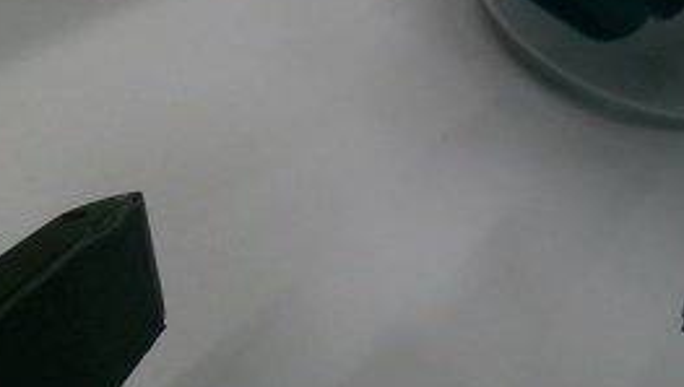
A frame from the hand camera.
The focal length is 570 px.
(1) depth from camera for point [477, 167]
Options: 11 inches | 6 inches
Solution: 6 inches
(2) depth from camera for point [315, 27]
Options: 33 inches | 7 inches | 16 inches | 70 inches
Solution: 7 inches
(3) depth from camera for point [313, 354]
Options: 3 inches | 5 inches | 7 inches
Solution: 5 inches
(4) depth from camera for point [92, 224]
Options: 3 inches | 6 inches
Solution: 3 inches
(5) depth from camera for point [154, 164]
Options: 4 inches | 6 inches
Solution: 6 inches
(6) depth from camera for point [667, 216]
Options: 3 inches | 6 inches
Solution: 6 inches
